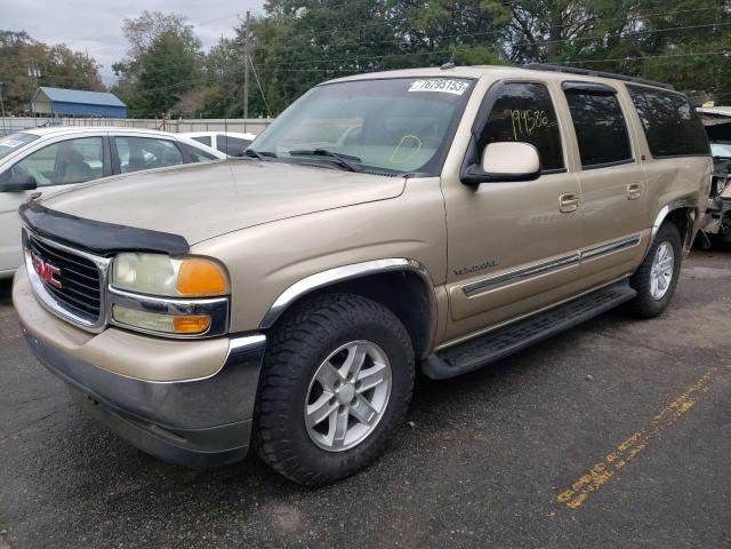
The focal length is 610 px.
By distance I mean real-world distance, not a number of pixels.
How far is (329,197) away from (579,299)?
7.90ft

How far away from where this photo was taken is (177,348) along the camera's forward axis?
2.10 m

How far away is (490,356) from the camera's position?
127 inches

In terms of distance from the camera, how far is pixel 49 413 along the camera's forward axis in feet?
10.9

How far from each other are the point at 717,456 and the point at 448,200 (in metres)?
1.84

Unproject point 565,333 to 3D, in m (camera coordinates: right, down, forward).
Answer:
(1.60, 0.47, 4.82)

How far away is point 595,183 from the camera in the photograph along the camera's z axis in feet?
12.7

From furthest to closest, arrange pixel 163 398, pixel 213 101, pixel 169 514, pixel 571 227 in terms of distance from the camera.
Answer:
pixel 213 101 > pixel 571 227 > pixel 169 514 > pixel 163 398

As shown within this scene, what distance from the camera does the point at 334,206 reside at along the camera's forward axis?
8.18 feet

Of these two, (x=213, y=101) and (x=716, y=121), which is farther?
(x=213, y=101)

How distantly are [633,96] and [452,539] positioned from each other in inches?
144

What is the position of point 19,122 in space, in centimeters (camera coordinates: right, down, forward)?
(-1812, -794, 3178)

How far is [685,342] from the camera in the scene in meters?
4.68

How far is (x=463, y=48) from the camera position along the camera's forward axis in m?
34.4

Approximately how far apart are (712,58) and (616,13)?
6.02m

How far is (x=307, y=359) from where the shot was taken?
2363 millimetres

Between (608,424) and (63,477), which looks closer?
(63,477)

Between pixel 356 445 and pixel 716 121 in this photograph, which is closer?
pixel 356 445

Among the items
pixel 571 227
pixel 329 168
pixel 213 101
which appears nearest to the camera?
pixel 329 168

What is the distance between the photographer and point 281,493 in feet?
8.65

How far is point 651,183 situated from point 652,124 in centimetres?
54

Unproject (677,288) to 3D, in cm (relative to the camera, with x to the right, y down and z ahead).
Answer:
(331, 15, 641)

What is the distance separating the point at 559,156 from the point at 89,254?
8.79 feet
